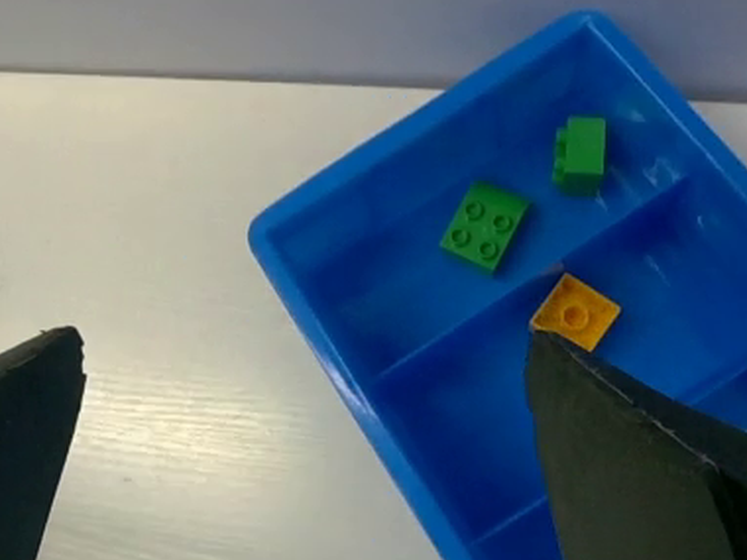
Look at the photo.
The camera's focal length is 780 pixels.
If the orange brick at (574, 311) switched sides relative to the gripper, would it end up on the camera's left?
yes

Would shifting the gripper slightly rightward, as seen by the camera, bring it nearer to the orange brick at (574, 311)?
yes

